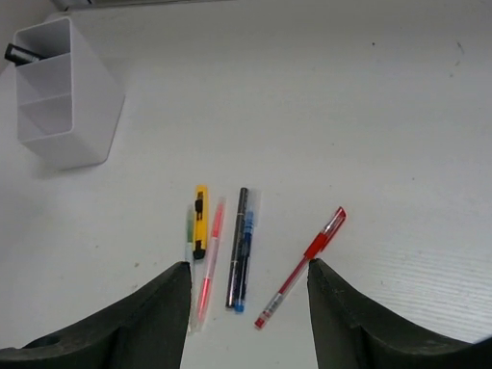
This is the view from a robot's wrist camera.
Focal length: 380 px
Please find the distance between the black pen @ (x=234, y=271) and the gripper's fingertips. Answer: 0.256m
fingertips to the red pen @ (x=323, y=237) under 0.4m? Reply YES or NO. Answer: YES
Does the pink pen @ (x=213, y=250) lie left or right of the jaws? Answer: left
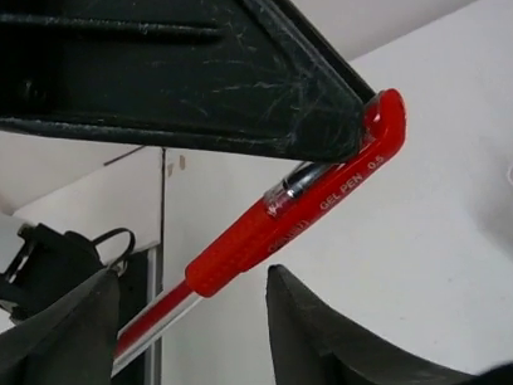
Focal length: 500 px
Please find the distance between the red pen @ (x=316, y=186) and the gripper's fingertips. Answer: 0.055m
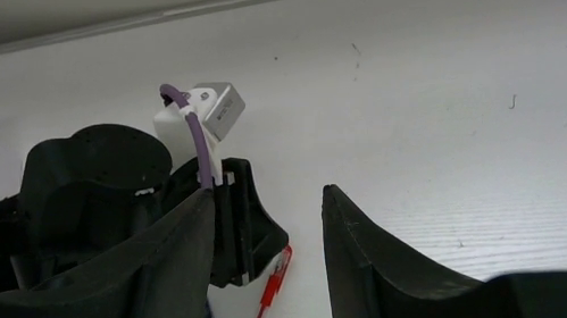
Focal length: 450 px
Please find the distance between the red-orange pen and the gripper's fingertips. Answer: 0.321m
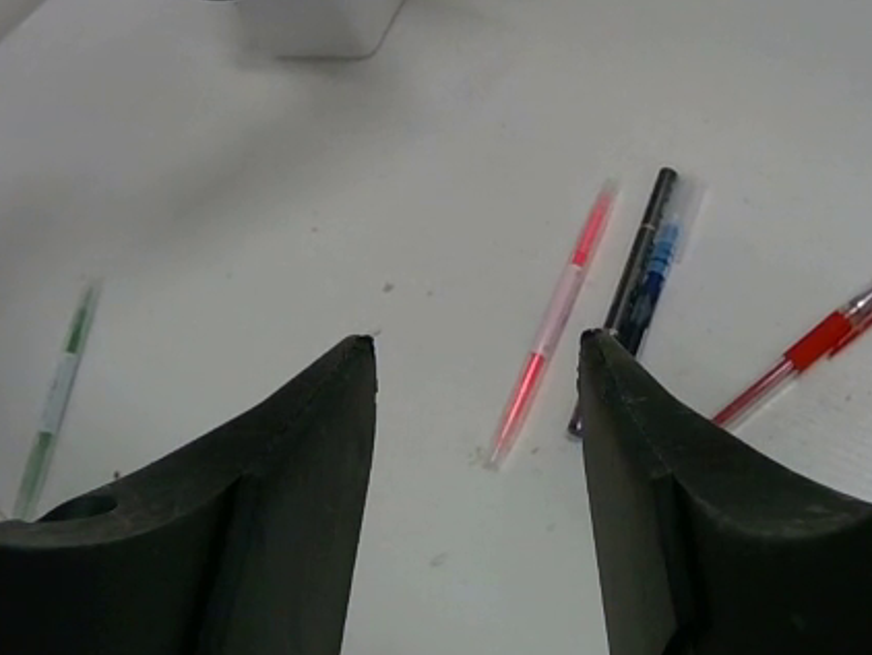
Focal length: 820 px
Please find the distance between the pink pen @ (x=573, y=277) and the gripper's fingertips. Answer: 0.246m
